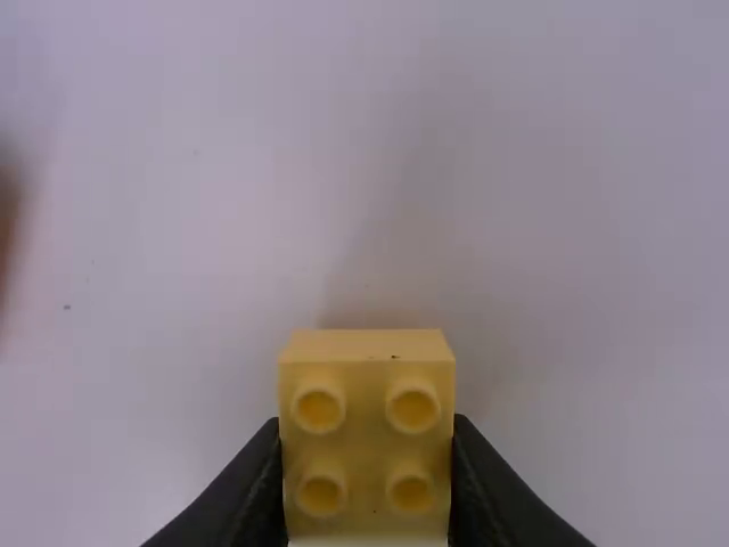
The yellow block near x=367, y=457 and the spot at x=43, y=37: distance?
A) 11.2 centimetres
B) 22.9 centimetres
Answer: A
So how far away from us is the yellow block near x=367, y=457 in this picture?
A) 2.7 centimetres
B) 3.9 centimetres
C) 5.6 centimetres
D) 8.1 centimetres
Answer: D
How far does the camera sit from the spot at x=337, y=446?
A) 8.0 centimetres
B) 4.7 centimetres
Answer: A
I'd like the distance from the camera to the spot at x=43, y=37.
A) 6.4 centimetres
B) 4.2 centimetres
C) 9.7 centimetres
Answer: C
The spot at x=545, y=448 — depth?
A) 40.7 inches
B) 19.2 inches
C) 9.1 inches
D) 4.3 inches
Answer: D
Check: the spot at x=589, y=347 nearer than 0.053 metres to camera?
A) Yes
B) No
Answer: B
